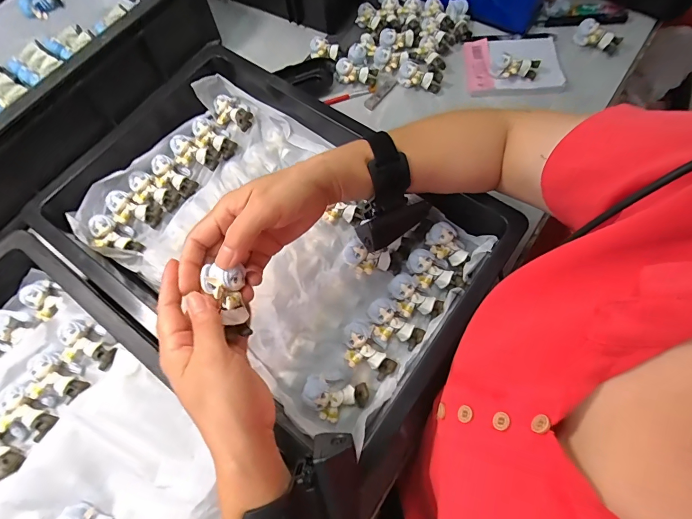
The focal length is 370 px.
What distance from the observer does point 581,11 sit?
534mm

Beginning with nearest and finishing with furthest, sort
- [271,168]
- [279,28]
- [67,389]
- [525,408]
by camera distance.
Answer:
[525,408]
[67,389]
[271,168]
[279,28]

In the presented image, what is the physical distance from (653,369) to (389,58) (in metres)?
0.507

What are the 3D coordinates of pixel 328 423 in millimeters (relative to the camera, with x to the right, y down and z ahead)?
(-17, 160, 364)

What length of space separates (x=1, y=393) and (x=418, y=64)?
0.632m

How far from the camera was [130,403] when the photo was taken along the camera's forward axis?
0.354 m

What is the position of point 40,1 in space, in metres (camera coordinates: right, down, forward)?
(-0.495, -0.419, 0.604)

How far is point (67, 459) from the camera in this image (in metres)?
0.337

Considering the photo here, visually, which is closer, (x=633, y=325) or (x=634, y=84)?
(x=633, y=325)

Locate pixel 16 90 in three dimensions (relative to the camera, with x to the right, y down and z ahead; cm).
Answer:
(-47.5, -24.3, 53.7)

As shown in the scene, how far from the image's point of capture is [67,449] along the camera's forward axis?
337mm

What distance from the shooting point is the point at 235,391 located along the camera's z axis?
0.236 metres

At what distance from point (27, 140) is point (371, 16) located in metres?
0.492

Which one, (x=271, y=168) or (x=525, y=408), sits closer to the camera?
(x=525, y=408)

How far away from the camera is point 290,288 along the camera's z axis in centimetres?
42.4

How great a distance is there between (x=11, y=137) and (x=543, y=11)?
2.302ft

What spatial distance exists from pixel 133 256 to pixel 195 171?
0.133 metres

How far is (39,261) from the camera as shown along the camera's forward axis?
0.368m

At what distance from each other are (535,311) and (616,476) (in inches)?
3.68

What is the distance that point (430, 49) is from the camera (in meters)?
0.542

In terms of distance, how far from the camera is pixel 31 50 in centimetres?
56.0

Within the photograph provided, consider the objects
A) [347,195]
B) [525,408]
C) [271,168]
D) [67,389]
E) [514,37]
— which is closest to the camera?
[525,408]

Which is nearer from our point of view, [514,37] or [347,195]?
[347,195]
